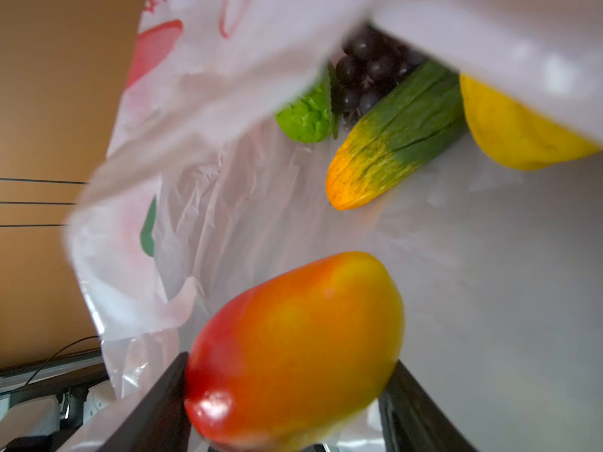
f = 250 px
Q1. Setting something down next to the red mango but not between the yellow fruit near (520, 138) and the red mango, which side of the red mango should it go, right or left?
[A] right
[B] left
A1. B

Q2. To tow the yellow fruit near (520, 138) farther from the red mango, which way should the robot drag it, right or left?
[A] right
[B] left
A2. A

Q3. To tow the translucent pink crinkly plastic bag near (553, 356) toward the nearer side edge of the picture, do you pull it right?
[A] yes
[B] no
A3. A

